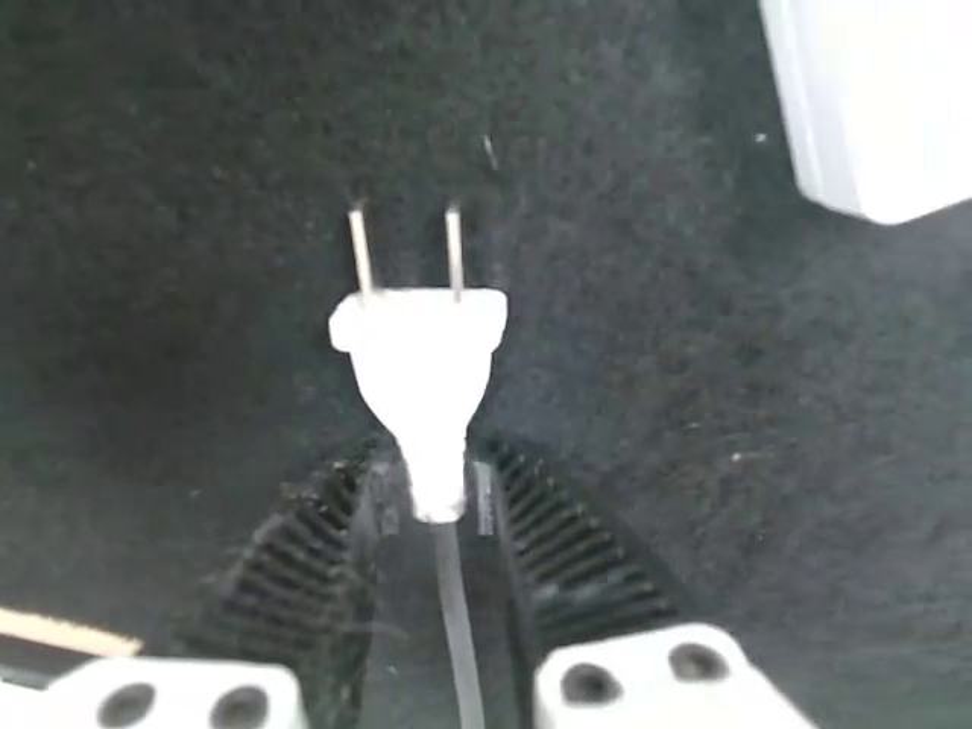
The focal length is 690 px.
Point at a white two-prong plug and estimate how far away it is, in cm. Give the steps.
Position in the image: (419, 345)
Edge pixels: (333, 344), (489, 373)
Size in pixels = sqrt((489 - 333)^2 + (373 - 344)^2) = 159 px
True size ≈ 2.4 cm
Distance = focal length * true size / size in pixels = 690 * 2.4 / 159 = 10.4 cm
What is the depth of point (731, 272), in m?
0.102
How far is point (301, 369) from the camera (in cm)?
11.0
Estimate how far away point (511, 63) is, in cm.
8.9
